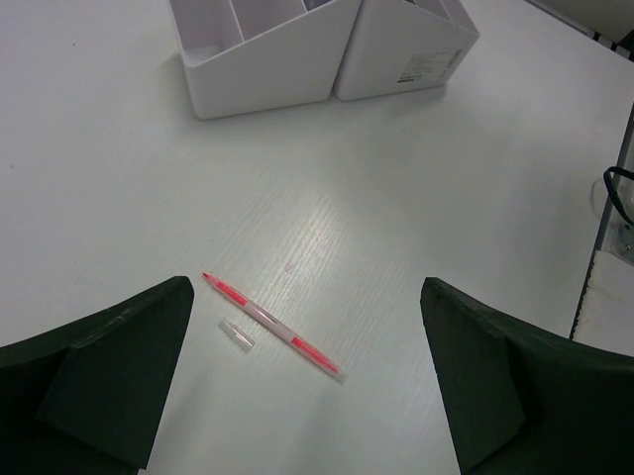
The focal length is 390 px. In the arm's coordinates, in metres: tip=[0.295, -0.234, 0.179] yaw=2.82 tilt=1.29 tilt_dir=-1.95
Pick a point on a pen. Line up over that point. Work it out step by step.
Pen: at (272, 327)
Where the gripper would land: (277, 347)
Offset right in the picture ≈ -0.004 m
Offset up in the picture ≈ 0.015 m
Picture right, in the arm's axes = (cos(yaw), sin(yaw)) = (cos(2.82), sin(2.82)) = (-0.949, 0.316)
Picture up, in the arm's axes = (-sin(yaw), cos(yaw)) = (-0.316, -0.949)
Move = offset right × picture right + offset up × picture up = -0.004 × (-0.949, 0.316) + 0.015 × (-0.316, -0.949) = (-0.001, -0.015) m
New position = tip + move = (0.295, -0.234) + (-0.001, -0.015) = (0.294, -0.249) m
Length of the move = √((-0.001)² + (-0.015)²) = 0.015 m
Lined up before moving (within 0.02 m)? 0.015 < 0.02, so yes
